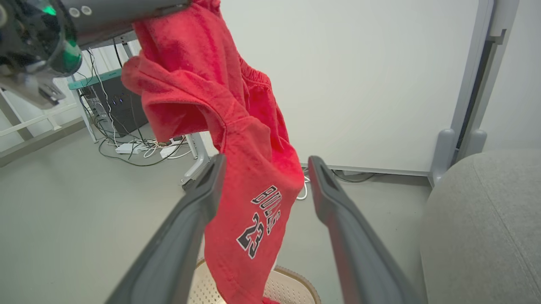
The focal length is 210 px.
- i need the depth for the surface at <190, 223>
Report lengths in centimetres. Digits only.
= 7.0
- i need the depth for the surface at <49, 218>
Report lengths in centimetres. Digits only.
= 94.2
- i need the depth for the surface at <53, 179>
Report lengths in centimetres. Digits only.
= 128.2
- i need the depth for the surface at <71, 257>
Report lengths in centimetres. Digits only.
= 71.6
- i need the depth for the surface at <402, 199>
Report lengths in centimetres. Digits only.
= 70.8
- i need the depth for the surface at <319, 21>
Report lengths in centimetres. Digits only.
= 56.7
